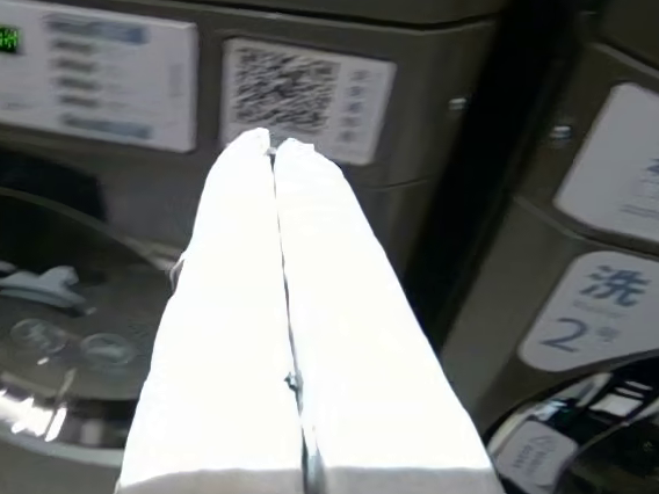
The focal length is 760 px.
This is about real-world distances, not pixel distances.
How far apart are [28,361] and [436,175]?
19.75 inches

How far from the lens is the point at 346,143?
1.630ft

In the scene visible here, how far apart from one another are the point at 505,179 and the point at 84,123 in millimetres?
297

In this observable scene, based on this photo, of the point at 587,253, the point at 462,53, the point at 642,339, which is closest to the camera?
the point at 462,53

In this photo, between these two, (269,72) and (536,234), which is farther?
(536,234)

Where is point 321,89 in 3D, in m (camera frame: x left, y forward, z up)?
(0.006, 0.465, 0.096)

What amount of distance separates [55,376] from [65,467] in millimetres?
234

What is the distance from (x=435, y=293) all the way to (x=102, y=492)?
60.8cm

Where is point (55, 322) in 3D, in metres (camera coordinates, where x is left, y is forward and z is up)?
(0.275, 0.733, -0.077)

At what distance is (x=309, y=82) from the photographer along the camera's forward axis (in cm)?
46.3

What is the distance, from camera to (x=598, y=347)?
2.007 ft

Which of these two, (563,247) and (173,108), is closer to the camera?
(173,108)

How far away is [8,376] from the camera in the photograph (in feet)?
2.687

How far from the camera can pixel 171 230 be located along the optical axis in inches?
23.18

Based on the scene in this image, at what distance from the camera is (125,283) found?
0.671m

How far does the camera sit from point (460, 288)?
0.650 meters

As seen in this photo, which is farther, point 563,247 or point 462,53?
point 563,247

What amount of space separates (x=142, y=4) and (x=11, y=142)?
171 millimetres

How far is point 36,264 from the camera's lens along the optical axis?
2.206 feet

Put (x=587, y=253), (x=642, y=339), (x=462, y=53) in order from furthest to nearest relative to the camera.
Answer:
(x=642, y=339) → (x=587, y=253) → (x=462, y=53)

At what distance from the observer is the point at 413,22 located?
1.396 ft

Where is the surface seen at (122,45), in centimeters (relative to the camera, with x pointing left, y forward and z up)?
(12.6, 44.6, 12.3)

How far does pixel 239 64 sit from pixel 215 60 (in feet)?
0.049
